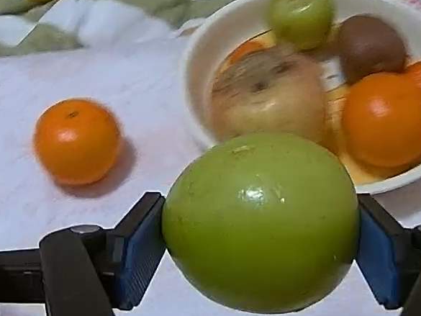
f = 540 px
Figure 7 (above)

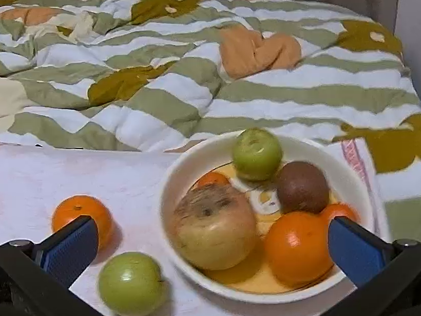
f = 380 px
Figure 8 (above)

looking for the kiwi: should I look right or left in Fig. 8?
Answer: Right.
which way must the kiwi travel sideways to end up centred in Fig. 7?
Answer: Left.
